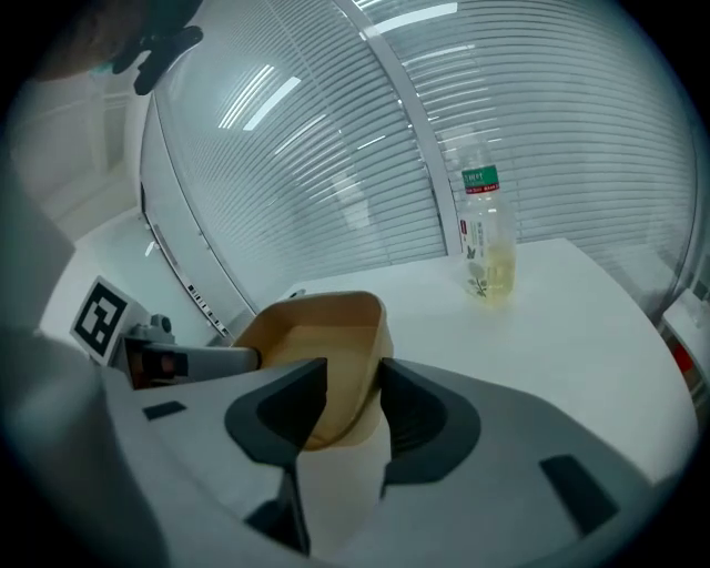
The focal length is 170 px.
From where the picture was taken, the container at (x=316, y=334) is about 6.2 in away.
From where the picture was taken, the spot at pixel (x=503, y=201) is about 5.7 in away.
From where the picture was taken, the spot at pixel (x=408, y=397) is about 2.6 in away.
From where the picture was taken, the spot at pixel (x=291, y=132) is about 13.1 in away.
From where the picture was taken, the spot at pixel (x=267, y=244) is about 22.9 in away.
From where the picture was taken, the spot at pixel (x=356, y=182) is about 14.4 in away.
